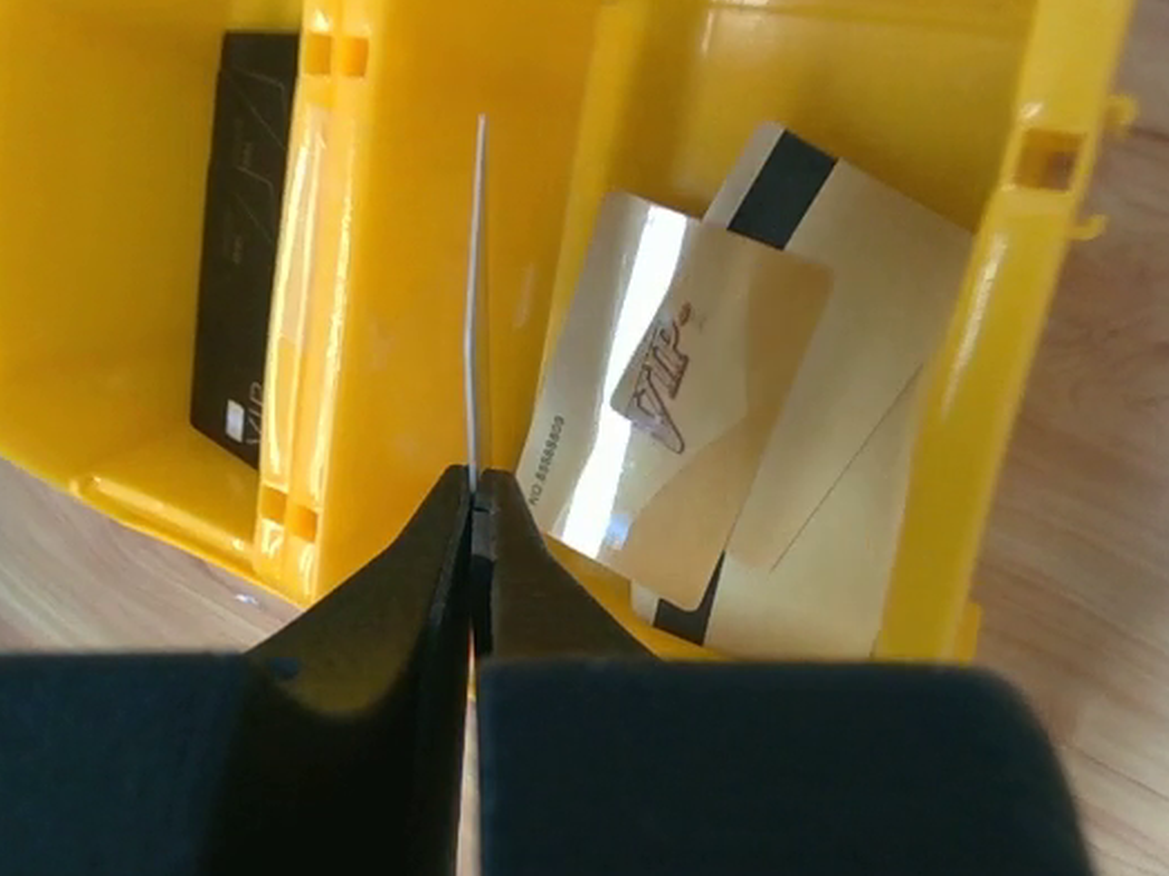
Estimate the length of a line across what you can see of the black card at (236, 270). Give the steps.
Physical span ≈ 12.0 cm
Edge pixels: (220, 444), (260, 33)
Apparent span = √((260 − 220)² + (444 − 33)²) = 413 px
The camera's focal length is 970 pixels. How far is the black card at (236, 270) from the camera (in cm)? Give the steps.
Distance from the camera = focal length × physical span / apparent span = 970 × 12.0 / 413 = 28.2 cm
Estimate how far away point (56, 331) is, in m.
0.27
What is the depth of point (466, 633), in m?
0.08
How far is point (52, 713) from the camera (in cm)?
3.3
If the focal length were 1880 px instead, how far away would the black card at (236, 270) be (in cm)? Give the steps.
Distance from the camera = focal length × physical span / apparent span = 1880 × 12.0 / 413 = 54.6 cm
